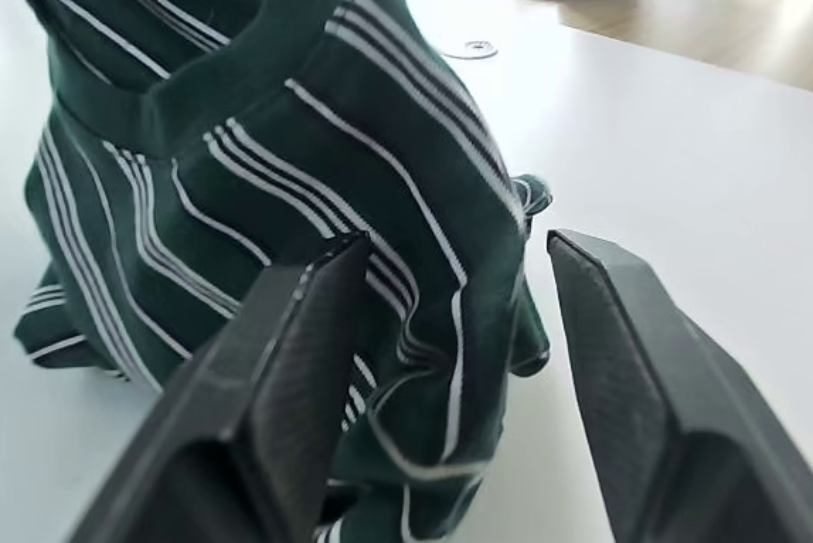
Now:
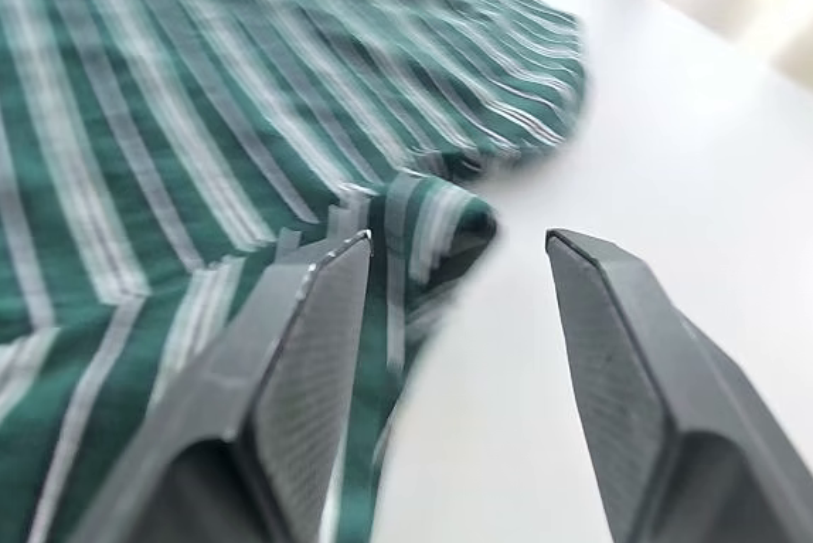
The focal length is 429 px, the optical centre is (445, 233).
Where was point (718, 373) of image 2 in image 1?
on the gripper
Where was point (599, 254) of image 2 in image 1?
on the gripper
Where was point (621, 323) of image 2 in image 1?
on the gripper
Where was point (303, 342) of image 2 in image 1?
on the gripper
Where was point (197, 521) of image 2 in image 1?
on the gripper
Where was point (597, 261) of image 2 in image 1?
on the gripper
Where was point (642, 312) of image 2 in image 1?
on the gripper
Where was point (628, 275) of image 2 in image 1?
on the gripper
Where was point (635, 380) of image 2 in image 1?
on the gripper
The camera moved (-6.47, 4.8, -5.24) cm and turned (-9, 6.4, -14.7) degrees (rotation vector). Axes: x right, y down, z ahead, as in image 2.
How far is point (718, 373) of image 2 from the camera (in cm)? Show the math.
Match in image 1: it moves with the camera, so can't triangulate
Estimated depth ~ 5.9 cm
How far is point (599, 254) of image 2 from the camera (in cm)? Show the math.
Match in image 1: it moves with the camera, so can't triangulate
Estimated depth ~ 7.8 cm
